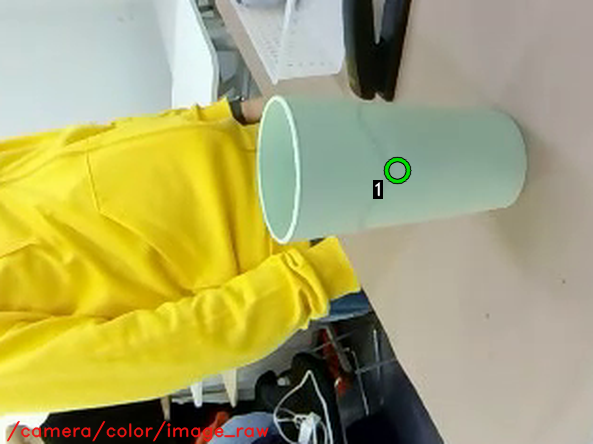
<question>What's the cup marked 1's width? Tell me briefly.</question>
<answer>7.3 centimetres or so.</answer>
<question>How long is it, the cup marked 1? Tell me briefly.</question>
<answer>Around 17.6 centimetres long.</answer>
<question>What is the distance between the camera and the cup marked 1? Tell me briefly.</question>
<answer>About 39.3 centimetres from the camera.</answer>
